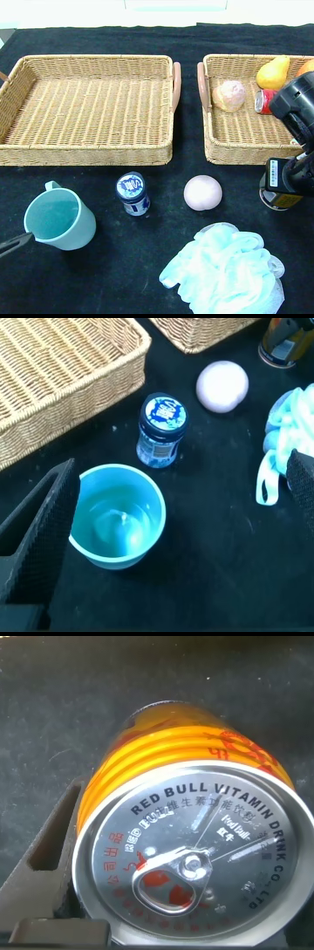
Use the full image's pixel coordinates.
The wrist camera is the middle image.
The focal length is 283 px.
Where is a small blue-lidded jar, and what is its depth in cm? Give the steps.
Pixel: (161, 429)
Edges: (139, 424), (181, 438)
Apparent size = sqrt((181 - 139)**2 + (438 - 424)**2) = 44 px
Actual size ~ 4.5 cm
Depth = focal length * actual size / apparent size = 283 * 4.5 / 44 = 28.9 cm
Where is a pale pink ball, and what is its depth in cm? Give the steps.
Pixel: (222, 385)
Edges: (203, 405), (241, 367)
Apparent size = sqrt((241 - 203)**2 + (405 - 367)**2) = 54 px
Actual size ~ 6.8 cm
Depth = focal length * actual size / apparent size = 283 * 6.8 / 54 = 35.6 cm
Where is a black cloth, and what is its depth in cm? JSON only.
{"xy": [218, 571], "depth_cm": 29.7}
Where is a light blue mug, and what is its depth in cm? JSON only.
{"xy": [117, 514], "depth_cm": 30.1}
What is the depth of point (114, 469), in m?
0.232
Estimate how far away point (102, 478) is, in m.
0.240
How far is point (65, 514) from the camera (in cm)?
10.3
